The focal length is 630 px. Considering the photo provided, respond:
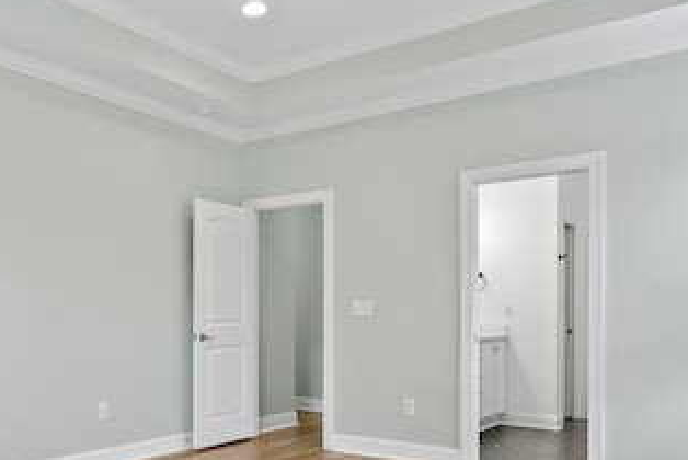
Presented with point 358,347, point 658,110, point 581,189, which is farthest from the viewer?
point 581,189

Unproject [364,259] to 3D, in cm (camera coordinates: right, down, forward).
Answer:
(14, 26, 530)

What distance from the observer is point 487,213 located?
727 centimetres

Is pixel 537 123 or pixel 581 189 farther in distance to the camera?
pixel 581 189

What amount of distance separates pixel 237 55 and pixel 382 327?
2.41 meters

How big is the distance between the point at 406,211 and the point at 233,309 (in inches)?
66.6

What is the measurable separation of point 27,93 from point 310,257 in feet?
14.6

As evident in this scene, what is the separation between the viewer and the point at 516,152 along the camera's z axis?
4.82 metres

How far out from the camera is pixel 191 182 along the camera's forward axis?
544cm

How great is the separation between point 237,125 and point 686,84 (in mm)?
3254

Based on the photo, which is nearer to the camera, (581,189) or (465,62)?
(465,62)

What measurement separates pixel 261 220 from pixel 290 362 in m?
1.54

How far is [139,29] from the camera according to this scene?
4354mm

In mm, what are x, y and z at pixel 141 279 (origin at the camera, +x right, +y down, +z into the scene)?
(-1621, 389, 4825)

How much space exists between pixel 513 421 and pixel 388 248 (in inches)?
113

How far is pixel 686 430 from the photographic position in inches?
161

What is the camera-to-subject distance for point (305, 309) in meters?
7.89

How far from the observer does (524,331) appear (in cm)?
701

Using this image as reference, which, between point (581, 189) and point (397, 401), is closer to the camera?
point (397, 401)

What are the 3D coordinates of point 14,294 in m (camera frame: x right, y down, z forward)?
(-2.17, 0.41, 3.83)

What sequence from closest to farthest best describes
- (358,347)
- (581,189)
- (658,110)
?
(658,110)
(358,347)
(581,189)

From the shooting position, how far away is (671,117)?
173 inches

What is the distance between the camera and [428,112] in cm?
518
